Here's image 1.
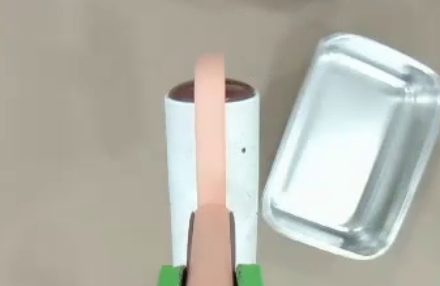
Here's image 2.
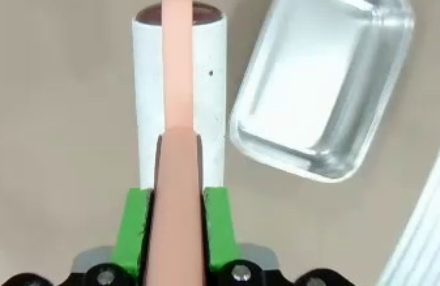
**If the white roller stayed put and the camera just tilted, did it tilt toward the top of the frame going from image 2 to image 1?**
Yes.

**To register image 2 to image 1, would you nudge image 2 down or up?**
Down.

